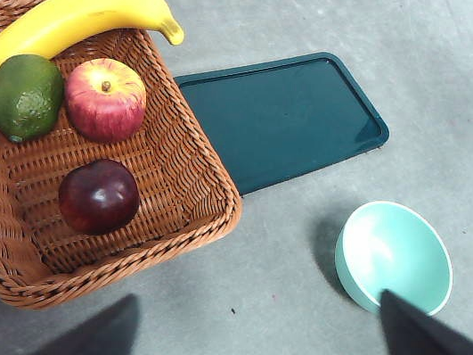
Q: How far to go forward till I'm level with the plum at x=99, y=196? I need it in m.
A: 0.186 metres
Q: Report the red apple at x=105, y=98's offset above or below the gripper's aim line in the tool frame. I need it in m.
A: up by 0.035 metres
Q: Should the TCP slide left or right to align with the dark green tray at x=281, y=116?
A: right
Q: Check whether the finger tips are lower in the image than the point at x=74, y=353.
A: no
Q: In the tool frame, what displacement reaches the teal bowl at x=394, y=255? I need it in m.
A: right by 0.150 metres, down by 0.142 metres, forward by 0.304 metres
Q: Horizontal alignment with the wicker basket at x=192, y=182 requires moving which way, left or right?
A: left
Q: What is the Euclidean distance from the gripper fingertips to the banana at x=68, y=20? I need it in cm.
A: 36.5 centimetres
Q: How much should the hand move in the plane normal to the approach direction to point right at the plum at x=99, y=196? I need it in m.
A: left by 0.124 metres, down by 0.031 metres
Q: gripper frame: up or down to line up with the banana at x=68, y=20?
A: up
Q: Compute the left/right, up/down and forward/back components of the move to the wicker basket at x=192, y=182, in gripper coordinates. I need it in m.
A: left by 0.065 metres, down by 0.042 metres, forward by 0.260 metres
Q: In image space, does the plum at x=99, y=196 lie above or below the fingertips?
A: above
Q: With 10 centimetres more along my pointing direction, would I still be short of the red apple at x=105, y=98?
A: yes
